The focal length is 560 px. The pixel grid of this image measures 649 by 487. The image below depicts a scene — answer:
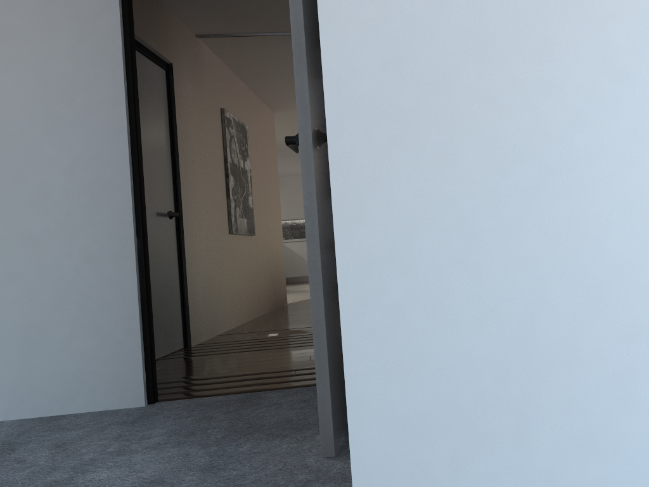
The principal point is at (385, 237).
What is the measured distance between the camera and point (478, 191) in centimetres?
105

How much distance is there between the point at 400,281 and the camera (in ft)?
3.45

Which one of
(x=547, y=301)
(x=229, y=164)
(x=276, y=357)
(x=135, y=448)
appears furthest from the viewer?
(x=229, y=164)

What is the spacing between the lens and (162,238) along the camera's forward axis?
3.84 meters

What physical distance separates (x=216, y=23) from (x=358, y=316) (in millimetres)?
4077

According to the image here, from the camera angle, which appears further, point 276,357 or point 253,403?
point 276,357

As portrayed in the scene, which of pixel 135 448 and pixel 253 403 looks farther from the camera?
pixel 253 403

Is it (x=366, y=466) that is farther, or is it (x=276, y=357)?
(x=276, y=357)

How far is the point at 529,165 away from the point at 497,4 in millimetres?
313

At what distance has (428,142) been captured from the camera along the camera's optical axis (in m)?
1.06

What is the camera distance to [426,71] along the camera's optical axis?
106 centimetres

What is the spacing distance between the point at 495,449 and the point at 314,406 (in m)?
1.31

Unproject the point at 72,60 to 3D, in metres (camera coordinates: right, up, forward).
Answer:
(-1.36, 0.77, 2.43)

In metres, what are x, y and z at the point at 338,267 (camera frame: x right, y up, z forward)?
(-0.09, -0.06, 1.06)

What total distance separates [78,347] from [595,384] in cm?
220

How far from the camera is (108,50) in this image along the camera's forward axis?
2.45m

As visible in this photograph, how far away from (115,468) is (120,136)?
1.41 meters

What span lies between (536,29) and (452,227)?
41cm

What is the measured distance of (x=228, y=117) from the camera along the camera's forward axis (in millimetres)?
5260

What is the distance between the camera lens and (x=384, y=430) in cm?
105

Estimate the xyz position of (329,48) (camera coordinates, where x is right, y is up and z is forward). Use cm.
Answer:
(-11, 36, 107)

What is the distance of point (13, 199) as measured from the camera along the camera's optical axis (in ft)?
7.83

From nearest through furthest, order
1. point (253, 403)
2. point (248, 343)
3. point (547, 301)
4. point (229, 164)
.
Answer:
point (547, 301)
point (253, 403)
point (248, 343)
point (229, 164)
